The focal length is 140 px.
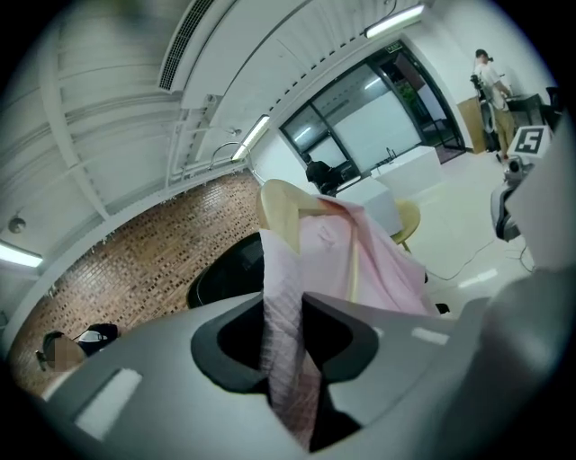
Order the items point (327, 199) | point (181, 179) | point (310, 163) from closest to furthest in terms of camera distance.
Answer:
point (327, 199), point (181, 179), point (310, 163)

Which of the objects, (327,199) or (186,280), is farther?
(186,280)

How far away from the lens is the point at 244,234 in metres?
2.949

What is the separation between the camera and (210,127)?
5.216ft

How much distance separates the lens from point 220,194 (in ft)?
9.317

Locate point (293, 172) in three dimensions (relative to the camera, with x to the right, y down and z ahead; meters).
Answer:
(0.252, -1.344, 3.154)

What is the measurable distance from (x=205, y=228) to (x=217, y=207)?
0.558 m

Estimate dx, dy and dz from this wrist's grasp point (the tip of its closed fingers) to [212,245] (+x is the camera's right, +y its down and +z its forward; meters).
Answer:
(-1.346, 0.286, 2.281)

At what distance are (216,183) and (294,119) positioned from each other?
238.3cm

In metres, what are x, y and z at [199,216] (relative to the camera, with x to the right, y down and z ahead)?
(-1.631, -0.231, 2.383)

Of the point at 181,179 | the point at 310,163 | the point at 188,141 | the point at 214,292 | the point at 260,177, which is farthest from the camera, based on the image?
the point at 260,177

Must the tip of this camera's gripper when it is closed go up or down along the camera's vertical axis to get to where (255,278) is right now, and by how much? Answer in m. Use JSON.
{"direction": "down", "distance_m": 0.111}

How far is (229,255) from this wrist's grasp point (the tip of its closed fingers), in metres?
0.331

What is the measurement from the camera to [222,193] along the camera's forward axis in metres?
2.888

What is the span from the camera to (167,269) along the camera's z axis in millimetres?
1730

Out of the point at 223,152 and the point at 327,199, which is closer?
the point at 327,199

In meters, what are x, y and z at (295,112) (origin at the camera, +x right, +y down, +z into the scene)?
(0.283, -2.680, 2.575)

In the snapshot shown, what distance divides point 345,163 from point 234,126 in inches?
96.50

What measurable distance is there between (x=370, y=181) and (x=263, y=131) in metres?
3.047

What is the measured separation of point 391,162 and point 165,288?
4721mm

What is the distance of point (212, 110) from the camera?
4.563 feet

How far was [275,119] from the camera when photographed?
8.367 ft

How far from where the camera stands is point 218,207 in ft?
8.889

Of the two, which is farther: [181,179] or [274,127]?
[274,127]

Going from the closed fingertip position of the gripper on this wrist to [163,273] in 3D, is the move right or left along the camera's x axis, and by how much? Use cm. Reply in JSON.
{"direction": "left", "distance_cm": 189.6}

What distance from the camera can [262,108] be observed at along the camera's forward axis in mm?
2188

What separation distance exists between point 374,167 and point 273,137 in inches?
96.02
